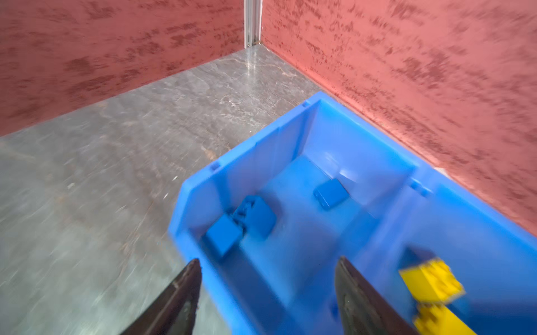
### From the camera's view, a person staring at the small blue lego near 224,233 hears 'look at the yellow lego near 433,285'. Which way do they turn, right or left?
Right.

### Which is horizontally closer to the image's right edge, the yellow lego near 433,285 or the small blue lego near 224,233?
The yellow lego.

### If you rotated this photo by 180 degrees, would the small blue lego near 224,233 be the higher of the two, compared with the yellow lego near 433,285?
No.

